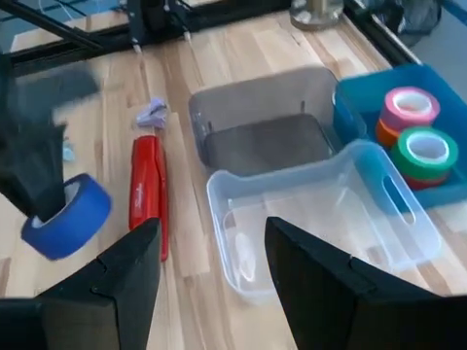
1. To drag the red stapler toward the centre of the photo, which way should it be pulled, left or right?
right
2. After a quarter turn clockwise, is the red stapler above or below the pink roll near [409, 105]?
above
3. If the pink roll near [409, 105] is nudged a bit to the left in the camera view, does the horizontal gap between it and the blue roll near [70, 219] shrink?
yes
